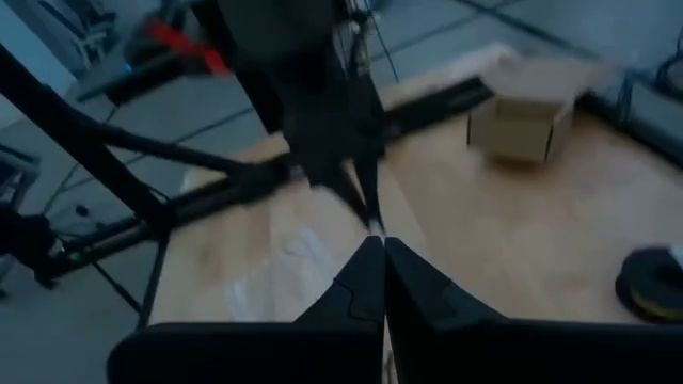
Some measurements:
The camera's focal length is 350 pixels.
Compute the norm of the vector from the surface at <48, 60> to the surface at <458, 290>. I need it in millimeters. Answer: Best guess: 5351 mm.
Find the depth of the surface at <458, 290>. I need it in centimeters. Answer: The camera is 7.0 cm from the surface at <458, 290>.
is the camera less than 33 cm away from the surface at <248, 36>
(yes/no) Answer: Yes
